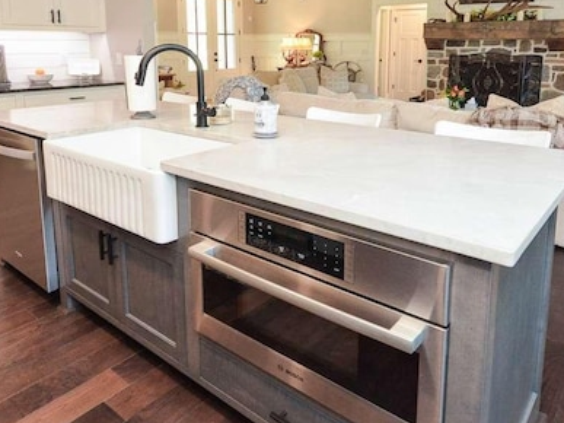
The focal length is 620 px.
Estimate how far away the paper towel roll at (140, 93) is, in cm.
284.4
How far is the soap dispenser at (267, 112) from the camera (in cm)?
224.8
